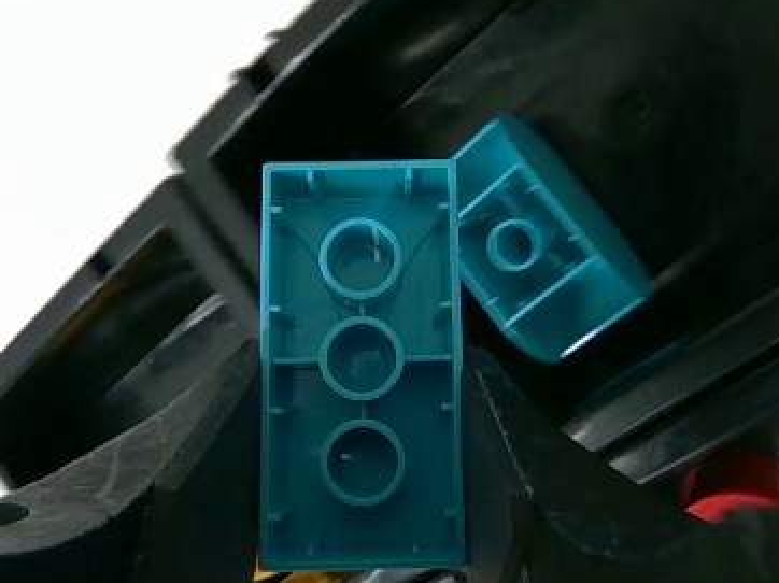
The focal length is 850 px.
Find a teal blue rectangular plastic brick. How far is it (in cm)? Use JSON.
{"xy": [362, 493], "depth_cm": 12.8}
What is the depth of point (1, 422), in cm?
27.6
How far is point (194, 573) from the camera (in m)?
0.091
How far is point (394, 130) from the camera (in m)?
0.273
